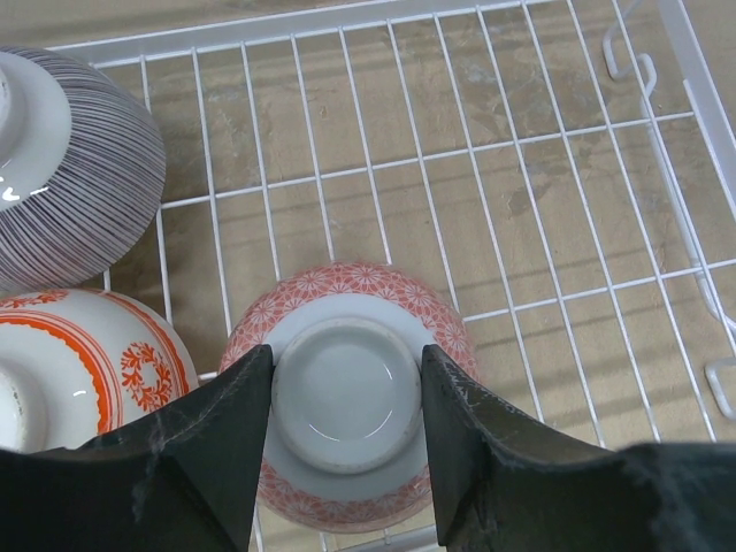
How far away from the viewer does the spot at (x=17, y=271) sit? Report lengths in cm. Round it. 18
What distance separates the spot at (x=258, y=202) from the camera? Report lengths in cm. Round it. 26
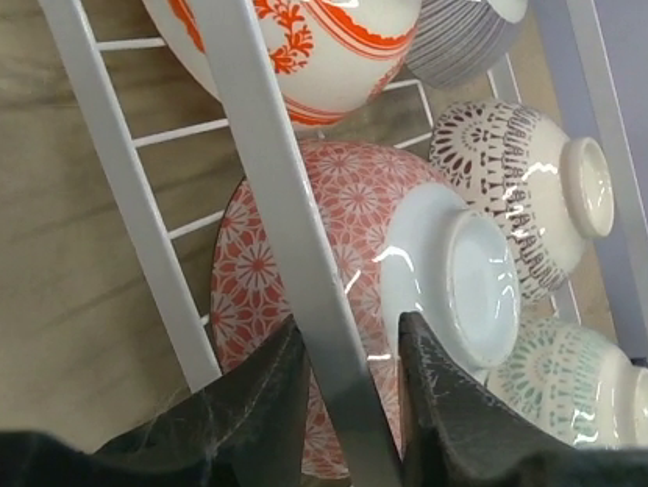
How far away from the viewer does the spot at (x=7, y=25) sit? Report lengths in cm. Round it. 19
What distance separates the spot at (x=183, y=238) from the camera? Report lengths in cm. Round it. 23
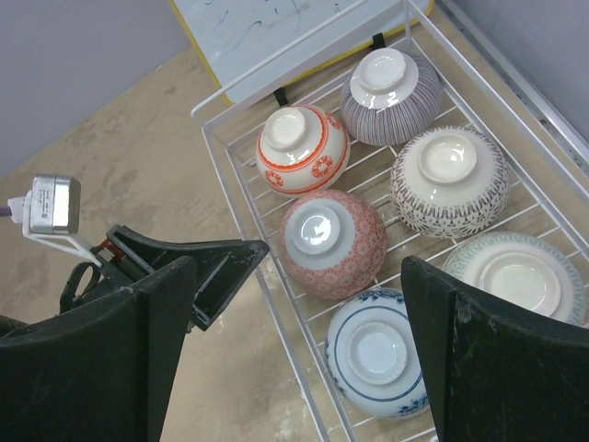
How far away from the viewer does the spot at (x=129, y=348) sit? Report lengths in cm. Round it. 9
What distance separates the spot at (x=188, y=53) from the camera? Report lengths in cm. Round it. 62
